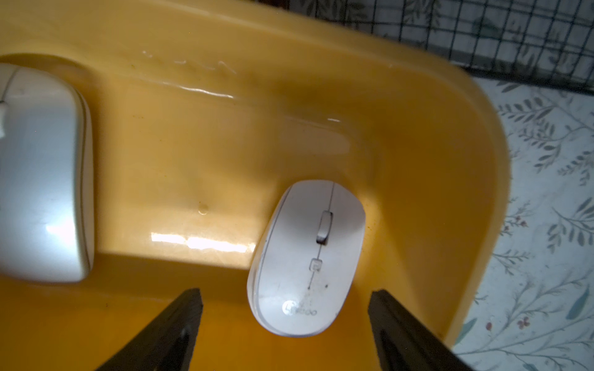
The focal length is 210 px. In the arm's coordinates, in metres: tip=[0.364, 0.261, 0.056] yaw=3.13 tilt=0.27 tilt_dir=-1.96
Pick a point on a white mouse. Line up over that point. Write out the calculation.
White mouse: at (308, 257)
Spot straight below the gripper: (285, 264)
Error right in the picture: about 0.014 m
Error up in the picture: about 0.003 m
Picture right, in the arm's axes = (cos(yaw), sin(yaw)) = (cos(3.13), sin(3.13)) = (-1.000, 0.012)
Picture up, in the arm's axes = (-sin(yaw), cos(yaw)) = (-0.012, -1.000)
Move = error right * picture right + error up * picture up = 0.014 * (-1.000, 0.012) + 0.003 * (-0.012, -1.000) = (-0.014, -0.003) m
New position = tip + move = (0.364, 0.261) + (-0.014, -0.003) = (0.350, 0.258) m
Length of the move = sqrt((-0.014)^2 + (-0.003)^2) = 0.014 m
Lined up before moving (within 0.02 m)? 0.014 < 0.02, so yes
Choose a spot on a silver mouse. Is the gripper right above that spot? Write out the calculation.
Silver mouse: at (42, 176)
Spot straight below the gripper: (285, 264)
Error right in the picture: about -0.112 m
Error up in the picture: about 0.052 m
Picture right, in the arm's axes = (cos(yaw), sin(yaw)) = (cos(3.13), sin(3.13)) = (-1.000, 0.012)
Picture up, in the arm's axes = (-sin(yaw), cos(yaw)) = (-0.012, -1.000)
Move = error right * picture right + error up * picture up = -0.112 * (-1.000, 0.012) + 0.052 * (-0.012, -1.000) = (0.111, -0.053) m
New position = tip + move = (0.364, 0.261) + (0.111, -0.053) = (0.475, 0.208) m
Length of the move = sqrt(0.111^2 + (-0.053)^2) = 0.123 m
Lined up (within 0.02 m)? 0.123 >= 0.02, so no
